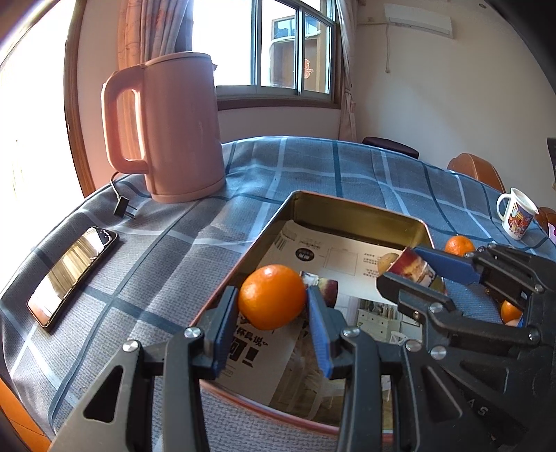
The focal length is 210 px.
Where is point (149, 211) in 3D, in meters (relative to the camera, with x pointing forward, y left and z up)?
(0.275, 0.180, 0.039)

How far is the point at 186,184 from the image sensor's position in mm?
292

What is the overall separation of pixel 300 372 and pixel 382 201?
27.8 centimetres

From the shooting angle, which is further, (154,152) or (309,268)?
(154,152)

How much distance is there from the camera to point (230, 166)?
1.279ft

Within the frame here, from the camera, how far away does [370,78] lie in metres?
1.739

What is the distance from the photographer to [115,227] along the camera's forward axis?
23.9cm

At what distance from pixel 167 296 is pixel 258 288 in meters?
0.099

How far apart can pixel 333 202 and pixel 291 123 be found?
1538mm

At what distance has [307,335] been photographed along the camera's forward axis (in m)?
0.139

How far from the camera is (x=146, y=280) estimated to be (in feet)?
0.548

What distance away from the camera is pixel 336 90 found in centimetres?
178.8

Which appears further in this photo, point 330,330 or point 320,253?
point 320,253

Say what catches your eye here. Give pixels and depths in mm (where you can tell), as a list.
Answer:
- phone (71,274)
- pink kettle (166,128): 241 mm
- mug (515,214)
- metal tray (351,208): 209 mm
- small brown fruit (386,261): 170 mm

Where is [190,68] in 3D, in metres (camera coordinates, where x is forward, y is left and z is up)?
(0.203, 0.110, 0.230)

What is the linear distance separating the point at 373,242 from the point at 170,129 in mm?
301

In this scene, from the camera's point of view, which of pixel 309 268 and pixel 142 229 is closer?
pixel 309 268

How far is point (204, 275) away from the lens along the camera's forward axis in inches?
7.17
